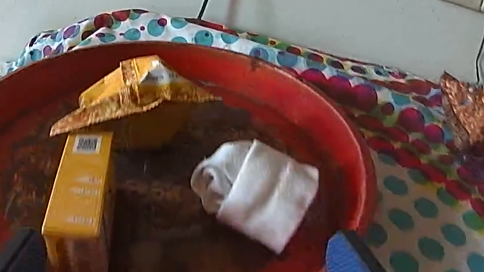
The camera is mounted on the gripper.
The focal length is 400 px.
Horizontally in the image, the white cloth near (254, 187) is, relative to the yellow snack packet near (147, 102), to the right.
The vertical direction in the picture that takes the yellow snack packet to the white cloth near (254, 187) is down.
